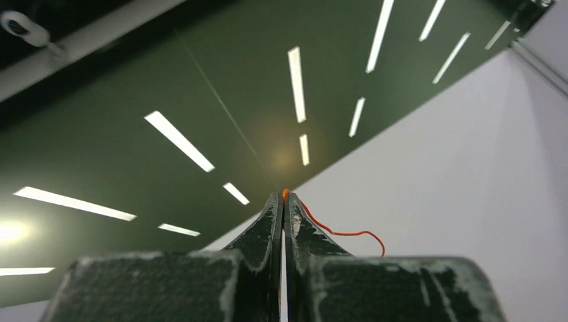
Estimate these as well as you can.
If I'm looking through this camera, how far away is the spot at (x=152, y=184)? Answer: approximately 1.991 meters
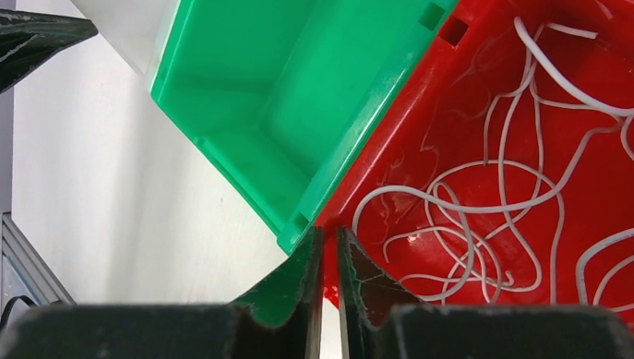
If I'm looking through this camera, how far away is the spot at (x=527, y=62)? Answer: approximately 0.167 meters
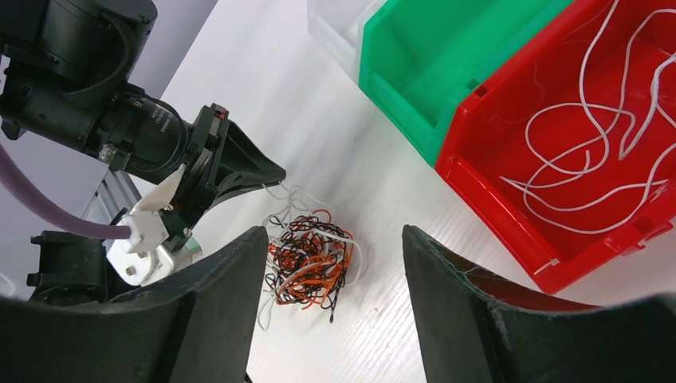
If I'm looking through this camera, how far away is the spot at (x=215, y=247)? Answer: approximately 0.443 meters
